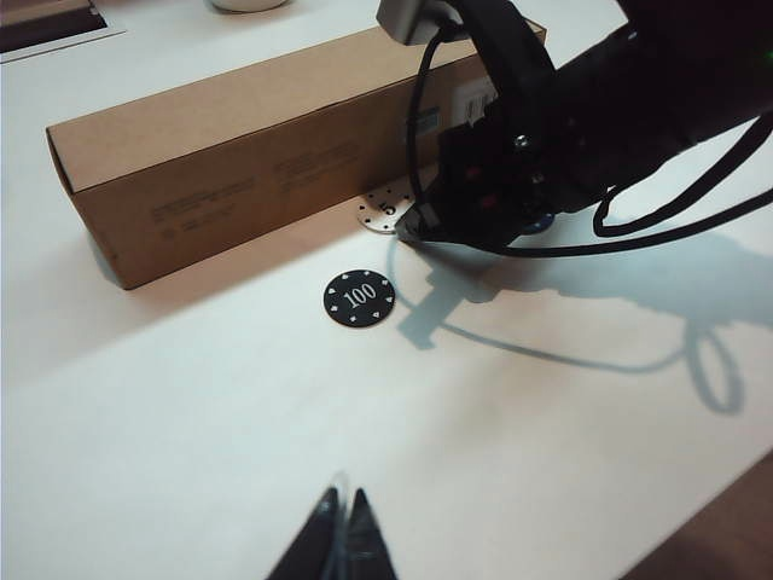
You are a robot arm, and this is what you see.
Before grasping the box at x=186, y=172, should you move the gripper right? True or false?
false

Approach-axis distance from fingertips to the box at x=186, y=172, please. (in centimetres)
20.1

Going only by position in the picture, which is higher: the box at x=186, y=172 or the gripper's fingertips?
the box at x=186, y=172

